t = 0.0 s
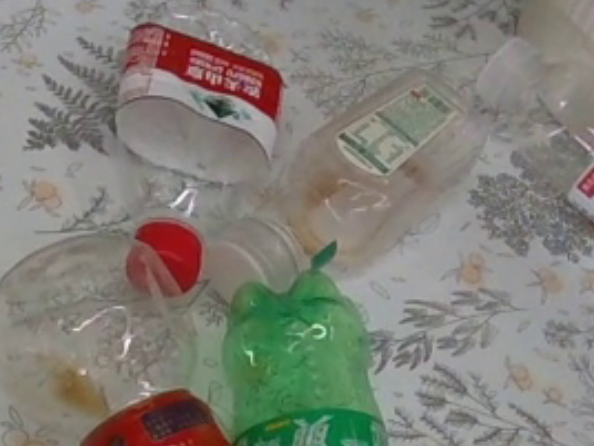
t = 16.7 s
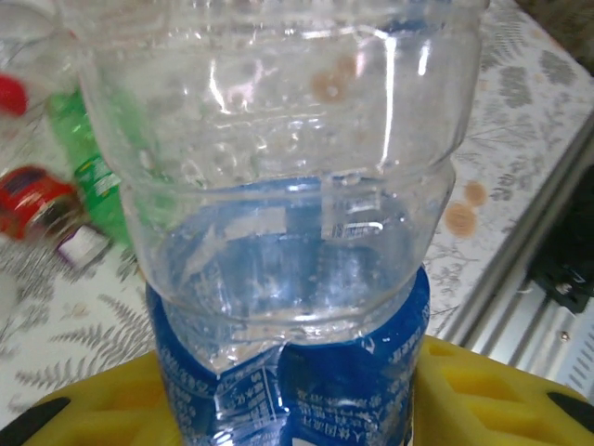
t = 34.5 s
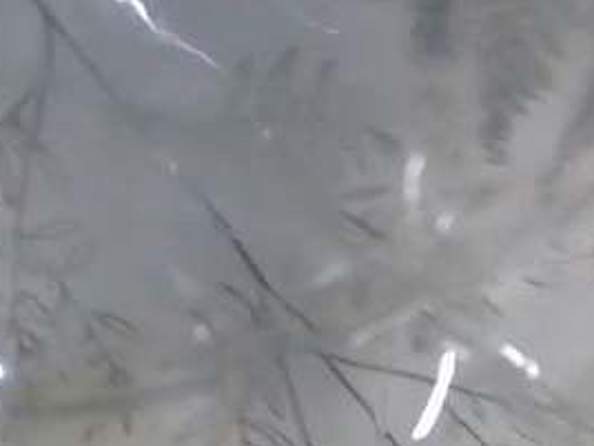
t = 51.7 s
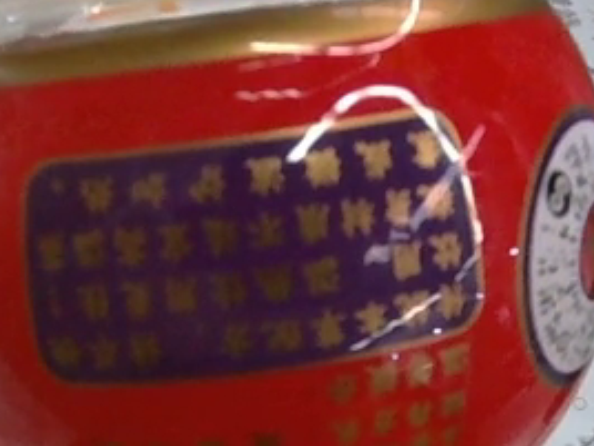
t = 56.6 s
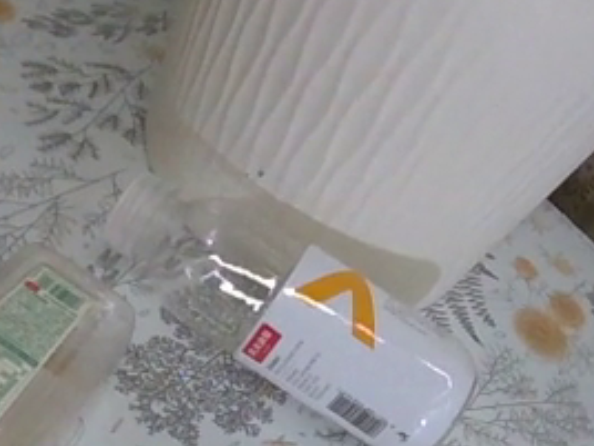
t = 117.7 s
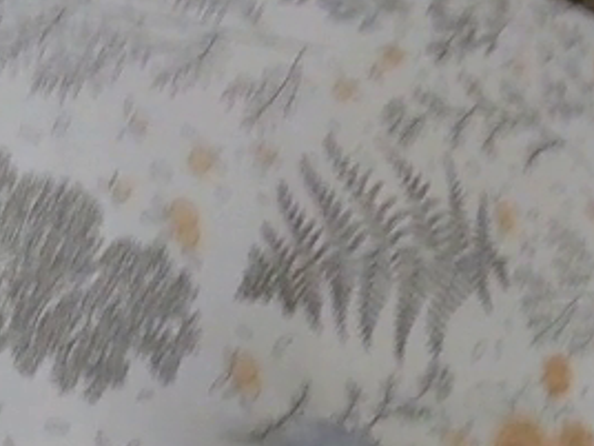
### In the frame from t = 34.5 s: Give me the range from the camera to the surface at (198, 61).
Close to 106 mm.

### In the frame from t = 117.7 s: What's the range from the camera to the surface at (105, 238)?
Close to 295 mm.

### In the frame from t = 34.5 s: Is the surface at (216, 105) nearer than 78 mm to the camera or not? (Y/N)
N.

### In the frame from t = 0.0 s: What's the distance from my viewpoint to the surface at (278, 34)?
About 540 mm.

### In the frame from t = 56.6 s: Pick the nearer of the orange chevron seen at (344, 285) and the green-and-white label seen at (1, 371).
The green-and-white label, by the look of it.

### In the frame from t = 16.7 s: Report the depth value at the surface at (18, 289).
Somewhere near 270 mm.

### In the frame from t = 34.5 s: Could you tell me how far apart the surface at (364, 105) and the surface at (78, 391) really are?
Roughly 52 mm in a straight line.

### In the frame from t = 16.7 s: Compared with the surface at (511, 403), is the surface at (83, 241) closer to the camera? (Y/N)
N.

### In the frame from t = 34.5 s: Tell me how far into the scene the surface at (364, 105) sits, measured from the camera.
It's about 112 mm away.

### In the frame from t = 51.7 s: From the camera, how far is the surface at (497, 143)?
I'd say 58 mm.

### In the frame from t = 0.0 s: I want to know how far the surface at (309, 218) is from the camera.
398 mm, roughly.

